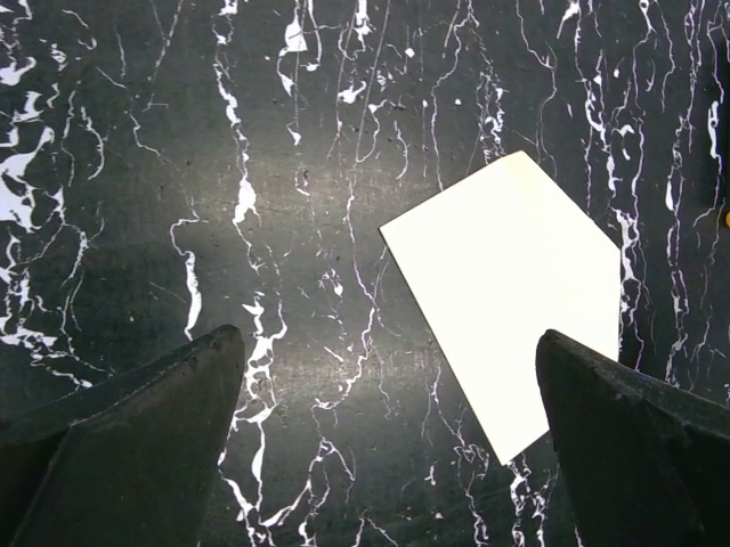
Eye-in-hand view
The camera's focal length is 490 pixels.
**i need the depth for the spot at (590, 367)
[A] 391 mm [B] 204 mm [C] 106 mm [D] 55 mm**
C

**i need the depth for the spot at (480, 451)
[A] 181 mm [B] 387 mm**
B

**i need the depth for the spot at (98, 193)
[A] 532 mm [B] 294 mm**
B

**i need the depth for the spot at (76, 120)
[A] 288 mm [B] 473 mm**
A

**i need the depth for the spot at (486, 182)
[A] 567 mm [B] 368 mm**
B

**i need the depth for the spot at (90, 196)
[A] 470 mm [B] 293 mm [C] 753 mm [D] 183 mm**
B

